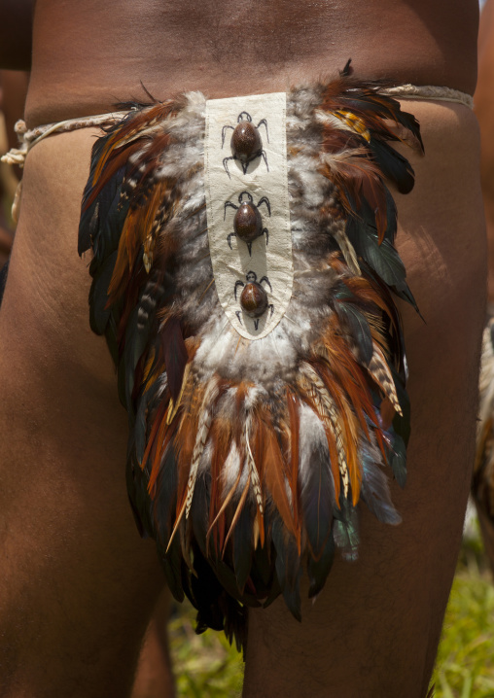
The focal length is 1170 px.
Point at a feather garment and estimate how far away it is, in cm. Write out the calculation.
Position in the image: (277, 393)
Edges: (242, 642), (293, 89)
Size in the image = sqrt((293 - 242)^2 + (642 - 89)^2) = 555 px
Actual size: about 42.7 cm
Depth = focal length * actual size / size in the image = 1170 * 42.7 / 555 = 90.0 cm
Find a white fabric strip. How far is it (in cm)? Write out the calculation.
Position in the image: (239, 191)
Edges: (243, 98), (255, 337)
Size in the image = sqrt((255 - 243)^2 + (337 - 98)^2) = 239 px
Actual size: about 18.6 cm
Depth = focal length * actual size / size in the image = 1170 * 18.6 / 239 = 91.1 cm
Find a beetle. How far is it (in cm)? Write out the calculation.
Position in the image: (245, 142)
Edges: (243, 172), (248, 113)
Size in the image = sqrt((248 - 243)^2 + (172 - 113)^2) = 59 px
Actual size: about 4.6 cm
Depth = focal length * actual size / size in the image = 1170 * 4.6 / 59 = 91.2 cm
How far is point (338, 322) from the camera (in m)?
0.896
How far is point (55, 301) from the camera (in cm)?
97.2
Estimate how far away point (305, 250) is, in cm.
90.9
